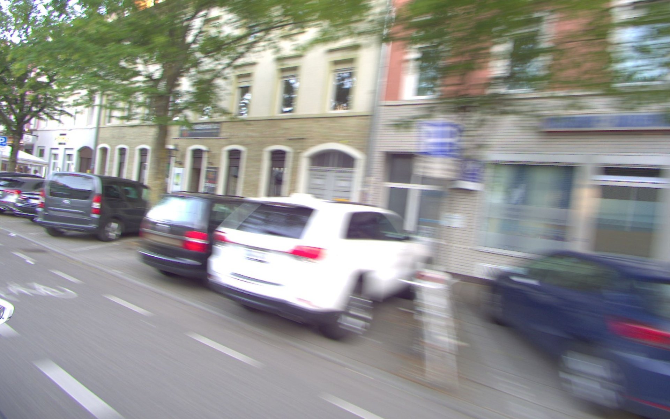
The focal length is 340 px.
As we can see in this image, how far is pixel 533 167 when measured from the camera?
8982mm

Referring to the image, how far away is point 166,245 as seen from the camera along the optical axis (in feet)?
19.0

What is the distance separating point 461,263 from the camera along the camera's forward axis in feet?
31.3

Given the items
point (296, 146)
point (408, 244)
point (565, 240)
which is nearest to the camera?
point (408, 244)

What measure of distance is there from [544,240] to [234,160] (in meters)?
11.9

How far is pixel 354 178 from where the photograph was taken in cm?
1178

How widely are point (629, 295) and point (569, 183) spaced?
628cm

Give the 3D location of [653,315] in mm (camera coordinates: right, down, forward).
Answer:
(2724, 799, 2956)

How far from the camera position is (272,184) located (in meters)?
14.2

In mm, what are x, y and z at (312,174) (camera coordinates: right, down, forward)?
(-906, -1574, 12753)

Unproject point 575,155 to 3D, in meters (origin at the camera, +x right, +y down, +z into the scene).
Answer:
(5.84, -1.47, 8.40)

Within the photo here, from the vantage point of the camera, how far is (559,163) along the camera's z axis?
8559mm

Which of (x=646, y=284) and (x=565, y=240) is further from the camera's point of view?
(x=565, y=240)

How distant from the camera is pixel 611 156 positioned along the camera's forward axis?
26.4 ft

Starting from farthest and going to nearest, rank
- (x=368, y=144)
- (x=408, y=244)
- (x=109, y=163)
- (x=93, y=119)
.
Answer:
(x=93, y=119) → (x=109, y=163) → (x=368, y=144) → (x=408, y=244)

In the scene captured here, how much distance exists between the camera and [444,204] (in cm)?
529

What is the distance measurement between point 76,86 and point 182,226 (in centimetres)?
597

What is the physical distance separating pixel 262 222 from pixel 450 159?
2.38 m

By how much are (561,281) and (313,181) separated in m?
9.45

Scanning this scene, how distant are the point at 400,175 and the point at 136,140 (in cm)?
1488

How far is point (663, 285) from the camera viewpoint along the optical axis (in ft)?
10.1

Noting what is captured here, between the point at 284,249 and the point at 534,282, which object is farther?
the point at 534,282

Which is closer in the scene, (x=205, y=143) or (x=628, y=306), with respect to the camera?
(x=628, y=306)
